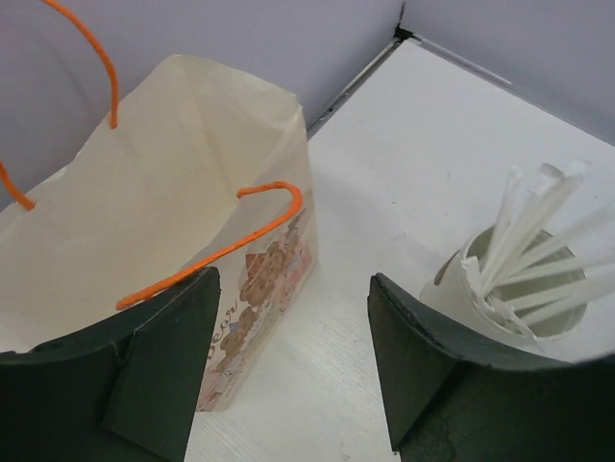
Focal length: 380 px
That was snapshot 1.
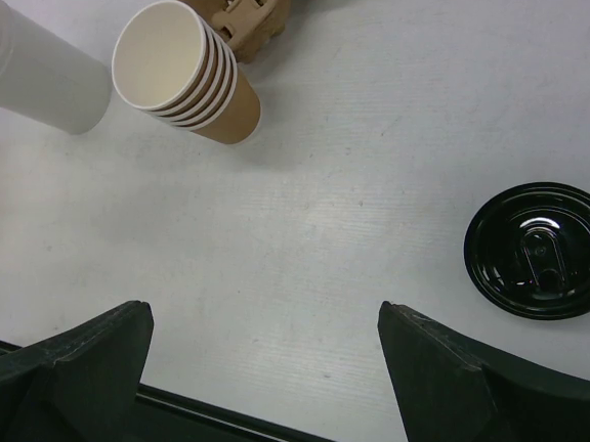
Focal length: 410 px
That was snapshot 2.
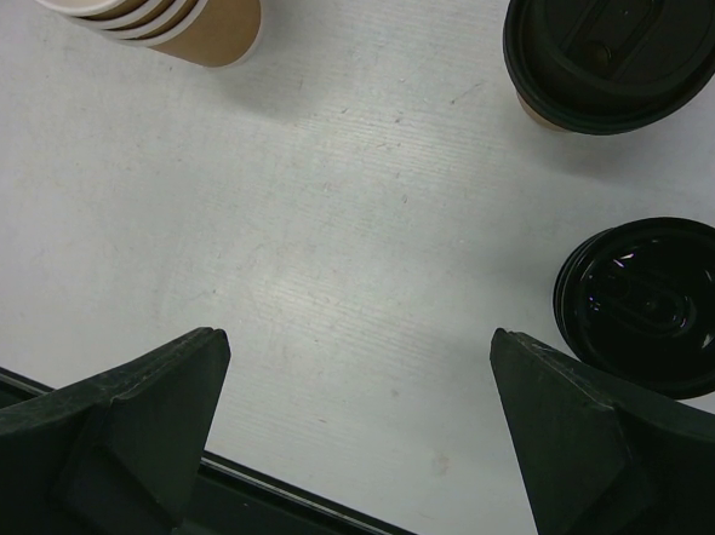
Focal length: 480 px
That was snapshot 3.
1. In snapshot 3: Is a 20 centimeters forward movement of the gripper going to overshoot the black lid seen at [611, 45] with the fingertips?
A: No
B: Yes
B
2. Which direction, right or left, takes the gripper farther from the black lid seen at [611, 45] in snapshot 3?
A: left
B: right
A
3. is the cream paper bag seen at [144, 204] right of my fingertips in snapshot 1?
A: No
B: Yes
A
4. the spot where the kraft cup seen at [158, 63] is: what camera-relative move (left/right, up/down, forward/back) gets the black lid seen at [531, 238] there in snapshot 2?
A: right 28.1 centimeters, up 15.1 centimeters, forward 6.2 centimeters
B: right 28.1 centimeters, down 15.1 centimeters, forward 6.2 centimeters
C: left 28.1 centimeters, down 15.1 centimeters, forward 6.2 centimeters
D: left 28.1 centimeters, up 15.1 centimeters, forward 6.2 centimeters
D
